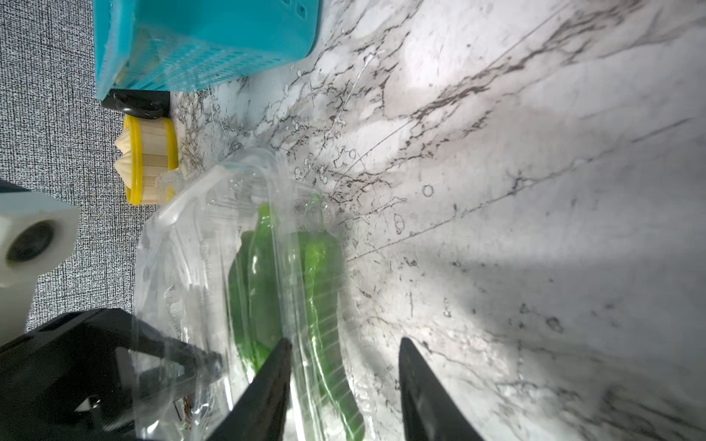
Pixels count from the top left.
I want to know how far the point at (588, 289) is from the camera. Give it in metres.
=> 0.082m
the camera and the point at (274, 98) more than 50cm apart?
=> nope
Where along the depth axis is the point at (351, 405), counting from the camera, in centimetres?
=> 15.2cm
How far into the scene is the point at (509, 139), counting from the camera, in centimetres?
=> 9.6cm
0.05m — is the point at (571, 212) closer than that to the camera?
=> nope
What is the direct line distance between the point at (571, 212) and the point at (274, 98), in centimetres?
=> 21.2cm
